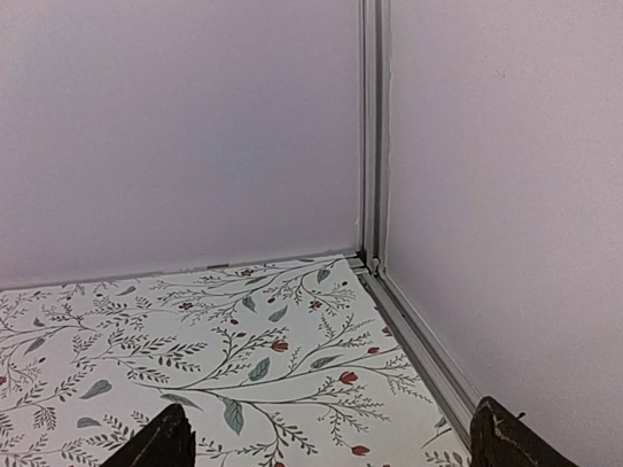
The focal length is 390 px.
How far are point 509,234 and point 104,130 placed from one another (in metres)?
0.450

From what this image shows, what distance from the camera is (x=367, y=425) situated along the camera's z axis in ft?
0.864

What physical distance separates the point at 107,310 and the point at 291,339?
0.220 meters

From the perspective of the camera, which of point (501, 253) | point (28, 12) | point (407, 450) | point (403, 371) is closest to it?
point (407, 450)

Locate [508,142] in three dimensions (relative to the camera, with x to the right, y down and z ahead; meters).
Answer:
(0.146, -0.067, 0.260)

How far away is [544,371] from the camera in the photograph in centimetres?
23.7

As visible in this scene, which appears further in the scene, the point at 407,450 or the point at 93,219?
the point at 93,219

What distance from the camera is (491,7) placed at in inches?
9.58

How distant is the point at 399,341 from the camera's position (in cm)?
35.7

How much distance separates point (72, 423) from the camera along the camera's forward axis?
0.253 meters

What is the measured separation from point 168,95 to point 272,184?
0.173 meters

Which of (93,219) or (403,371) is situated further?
(93,219)

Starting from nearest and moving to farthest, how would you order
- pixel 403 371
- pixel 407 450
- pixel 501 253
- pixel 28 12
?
pixel 407 450 < pixel 501 253 < pixel 403 371 < pixel 28 12

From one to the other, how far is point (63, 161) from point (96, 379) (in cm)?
27.9

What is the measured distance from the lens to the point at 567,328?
0.215 m

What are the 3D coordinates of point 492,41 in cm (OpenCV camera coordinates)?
(13.8, -14.6, 25.2)

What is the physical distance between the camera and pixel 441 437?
0.246m

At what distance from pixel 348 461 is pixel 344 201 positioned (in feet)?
1.170

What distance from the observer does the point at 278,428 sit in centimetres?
26.5

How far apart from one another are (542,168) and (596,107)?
62 millimetres

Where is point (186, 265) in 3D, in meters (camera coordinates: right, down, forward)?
(-0.169, 0.044, 0.511)

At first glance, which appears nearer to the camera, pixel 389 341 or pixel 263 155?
pixel 389 341

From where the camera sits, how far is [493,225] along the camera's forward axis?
11.50 inches
